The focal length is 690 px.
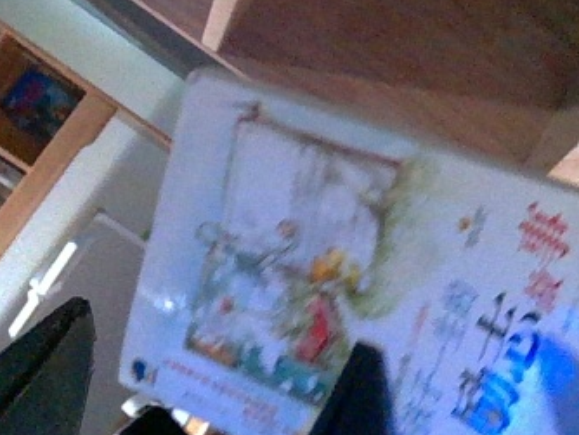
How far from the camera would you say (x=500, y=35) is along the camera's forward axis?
68.9cm

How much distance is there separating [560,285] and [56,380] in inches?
5.55

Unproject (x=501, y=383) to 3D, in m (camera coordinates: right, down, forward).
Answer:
(0.060, 0.047, 0.196)

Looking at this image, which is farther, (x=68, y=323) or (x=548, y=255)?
(x=548, y=255)

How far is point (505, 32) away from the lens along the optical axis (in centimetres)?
69.0

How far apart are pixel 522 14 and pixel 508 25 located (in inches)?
0.83

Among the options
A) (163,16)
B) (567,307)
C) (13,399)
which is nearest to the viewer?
(13,399)

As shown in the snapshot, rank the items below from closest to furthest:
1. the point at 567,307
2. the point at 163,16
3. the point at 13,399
the point at 13,399
the point at 567,307
the point at 163,16

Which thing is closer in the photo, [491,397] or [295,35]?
[491,397]

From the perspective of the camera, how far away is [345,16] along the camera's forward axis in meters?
0.65

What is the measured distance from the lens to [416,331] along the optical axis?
0.666 ft

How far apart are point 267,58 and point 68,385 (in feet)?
1.83

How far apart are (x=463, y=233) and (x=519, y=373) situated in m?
0.04

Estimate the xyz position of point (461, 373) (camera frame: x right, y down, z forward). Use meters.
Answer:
(0.050, 0.045, 0.200)

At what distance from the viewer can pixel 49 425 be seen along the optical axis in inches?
3.54

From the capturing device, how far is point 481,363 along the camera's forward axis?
197 mm

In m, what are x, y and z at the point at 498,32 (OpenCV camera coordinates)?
(0.214, -0.190, 0.689)

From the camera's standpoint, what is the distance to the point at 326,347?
0.21 m

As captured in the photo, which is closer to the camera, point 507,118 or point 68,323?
point 68,323

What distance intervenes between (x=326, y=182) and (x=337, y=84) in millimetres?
454

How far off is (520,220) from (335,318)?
0.204 ft

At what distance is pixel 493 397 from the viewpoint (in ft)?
0.65

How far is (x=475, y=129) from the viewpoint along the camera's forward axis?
67.8 centimetres
